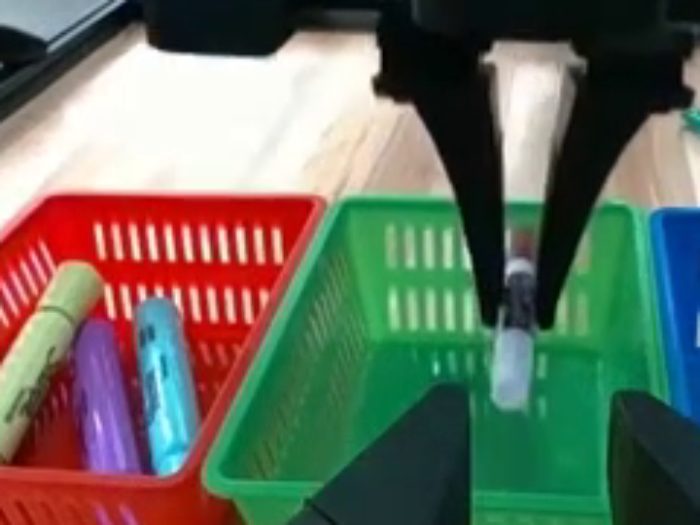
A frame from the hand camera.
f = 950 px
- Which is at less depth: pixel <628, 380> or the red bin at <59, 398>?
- pixel <628, 380>
